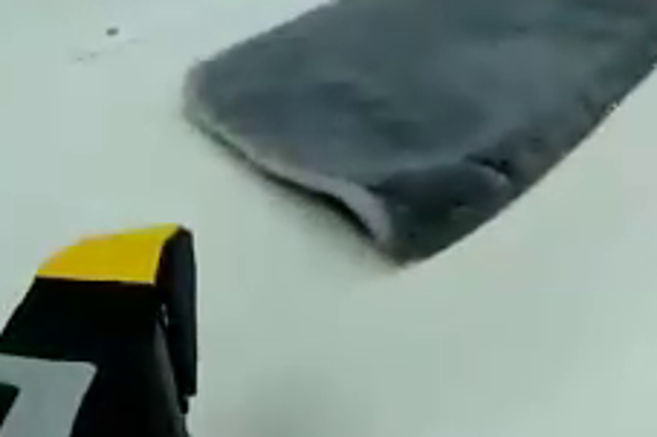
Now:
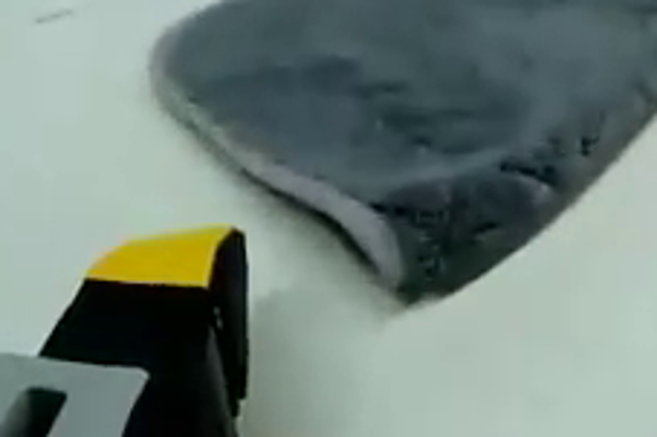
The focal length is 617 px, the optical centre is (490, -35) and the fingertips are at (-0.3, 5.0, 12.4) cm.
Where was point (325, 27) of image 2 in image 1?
[328, 59]
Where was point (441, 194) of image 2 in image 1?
[420, 180]
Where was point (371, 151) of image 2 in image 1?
[367, 150]
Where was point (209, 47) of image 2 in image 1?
[234, 78]
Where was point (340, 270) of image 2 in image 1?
[341, 239]
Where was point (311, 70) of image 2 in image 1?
[317, 92]
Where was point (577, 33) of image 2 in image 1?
[533, 57]
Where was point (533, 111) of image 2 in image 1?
[495, 118]
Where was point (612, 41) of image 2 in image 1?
[562, 63]
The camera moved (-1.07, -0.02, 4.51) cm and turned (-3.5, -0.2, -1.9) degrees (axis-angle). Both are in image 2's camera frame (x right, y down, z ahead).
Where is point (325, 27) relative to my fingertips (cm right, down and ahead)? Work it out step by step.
Same point in image 1: (328, 59)
Lens distortion: too large to triangulate
Depth ≈ 21.6 cm
Right of the camera ≈ -6.0 cm
Down from the camera ≈ 2.2 cm
From the fingertips = (right, down, depth) - fingertips = (-6.0, 2.2, 21.6) - (-0.3, 5.0, 12.4) = (-5.7, -2.8, 9.2) cm
Is that point where the fingertips would close? no
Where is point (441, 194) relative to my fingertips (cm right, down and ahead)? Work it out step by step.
Same point in image 1: (420, 180)
Lens distortion: small
Corrected for the turn = (420, 180) rotated by (3.5, 0.2, 1.9) degrees = (417, 136)
Shift in y = 136 - 194 = -58 px
Pixels from centre = 136 - (-35) = 171 px
Depth = (focal length × move down - pixels from centre × move ahead) / shift = (617 × (-0.02) - 171 × 4.51) / (-58) = (-12.34 - 771.21) / (-58) = -783.55 / (-58) = 13.5 cm
Right of the camera ≈ -1.1 cm
Down from the camera ≈ 5.3 cm
From the fingertips = (right, down, depth) - fingertips = (-1.1, 5.3, 13.5) - (-0.3, 5.0, 12.4) = (-0.8, 0.3, 1.1) cm
Is that point where the fingertips would close? maybe
